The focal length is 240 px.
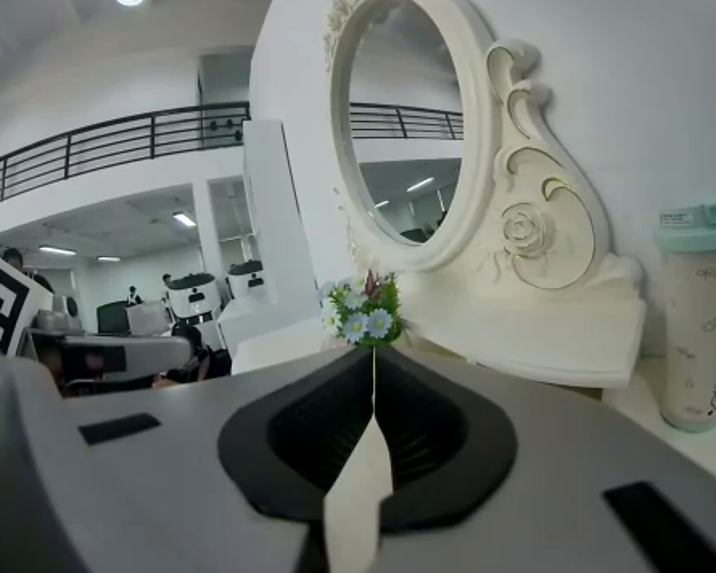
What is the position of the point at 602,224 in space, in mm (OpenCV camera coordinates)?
(256, -50, 178)

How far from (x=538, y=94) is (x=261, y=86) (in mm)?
2710

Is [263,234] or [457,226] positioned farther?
[263,234]

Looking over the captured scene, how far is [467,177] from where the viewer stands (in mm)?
293

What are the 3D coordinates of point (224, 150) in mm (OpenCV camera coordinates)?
(-2010, -1880, 2963)

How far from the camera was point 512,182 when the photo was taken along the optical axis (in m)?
0.244

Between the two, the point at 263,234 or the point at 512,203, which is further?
the point at 263,234

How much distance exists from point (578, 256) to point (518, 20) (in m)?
0.313

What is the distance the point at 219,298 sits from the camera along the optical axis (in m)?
2.543

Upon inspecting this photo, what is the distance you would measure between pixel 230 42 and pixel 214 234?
3.815 m

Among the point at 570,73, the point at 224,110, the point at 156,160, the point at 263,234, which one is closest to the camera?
the point at 570,73

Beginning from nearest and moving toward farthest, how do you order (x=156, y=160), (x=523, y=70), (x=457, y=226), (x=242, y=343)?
(x=523, y=70) < (x=457, y=226) < (x=242, y=343) < (x=156, y=160)

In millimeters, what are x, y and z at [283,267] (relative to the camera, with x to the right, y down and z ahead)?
(-430, -98, 1396)

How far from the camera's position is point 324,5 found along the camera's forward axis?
49.7 centimetres

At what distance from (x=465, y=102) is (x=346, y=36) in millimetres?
455

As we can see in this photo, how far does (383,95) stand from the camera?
439mm

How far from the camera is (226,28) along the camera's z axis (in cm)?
272.2

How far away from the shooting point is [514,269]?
0.285 meters

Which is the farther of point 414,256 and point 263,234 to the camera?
point 263,234

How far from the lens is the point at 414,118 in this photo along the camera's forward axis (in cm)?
38.8

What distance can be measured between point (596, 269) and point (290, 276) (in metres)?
1.383

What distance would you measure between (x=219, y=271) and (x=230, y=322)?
85.22 inches

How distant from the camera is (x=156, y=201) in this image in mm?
3056
